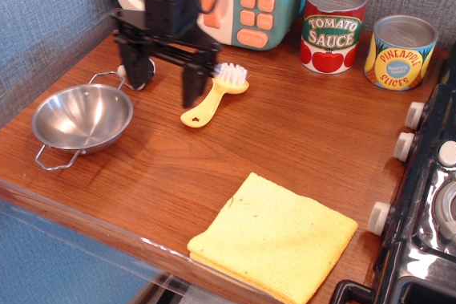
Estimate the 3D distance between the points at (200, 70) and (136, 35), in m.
0.069
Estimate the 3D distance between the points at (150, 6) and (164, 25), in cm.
1.8
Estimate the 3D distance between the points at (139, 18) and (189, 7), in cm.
4.5
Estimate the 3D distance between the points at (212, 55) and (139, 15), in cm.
7.5
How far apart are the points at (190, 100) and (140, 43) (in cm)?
6.3
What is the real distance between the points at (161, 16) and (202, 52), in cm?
4.3
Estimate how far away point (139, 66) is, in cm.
43.0
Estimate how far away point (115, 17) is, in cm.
40.4
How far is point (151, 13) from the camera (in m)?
0.377
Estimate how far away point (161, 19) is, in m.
0.376
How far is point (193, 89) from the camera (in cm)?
40.4
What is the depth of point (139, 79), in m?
0.439
